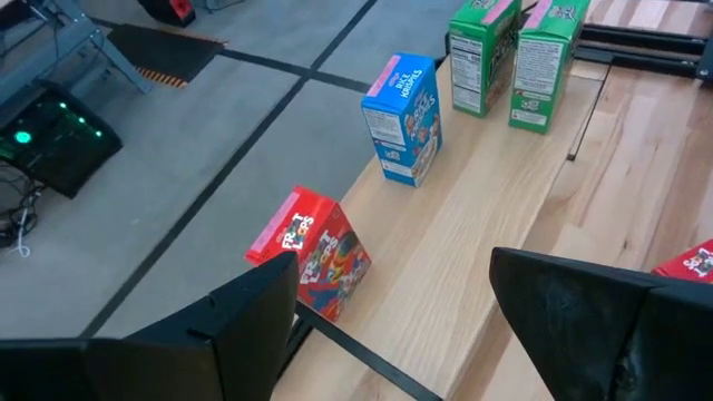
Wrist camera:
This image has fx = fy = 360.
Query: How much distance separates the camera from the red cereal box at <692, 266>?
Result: Looks like 32.3 cm.
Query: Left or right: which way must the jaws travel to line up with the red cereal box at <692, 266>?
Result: Going by the photo, right.
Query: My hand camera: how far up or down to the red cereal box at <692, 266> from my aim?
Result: A correction of 10.8 cm down.
